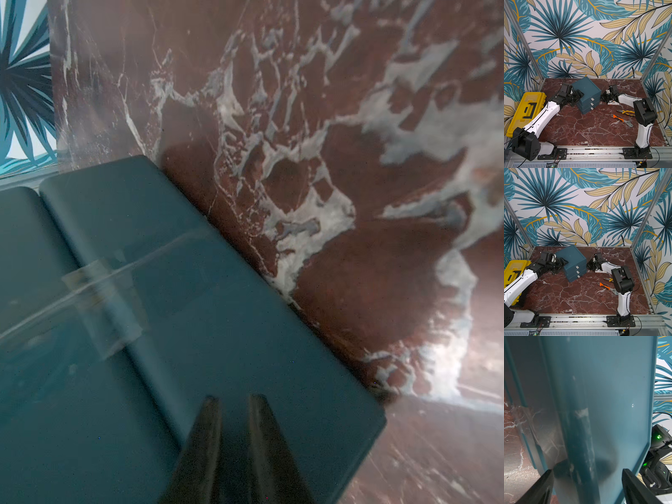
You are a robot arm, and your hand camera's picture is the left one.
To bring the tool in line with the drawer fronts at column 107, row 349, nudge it left.
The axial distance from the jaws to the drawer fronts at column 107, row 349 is 22 millimeters.
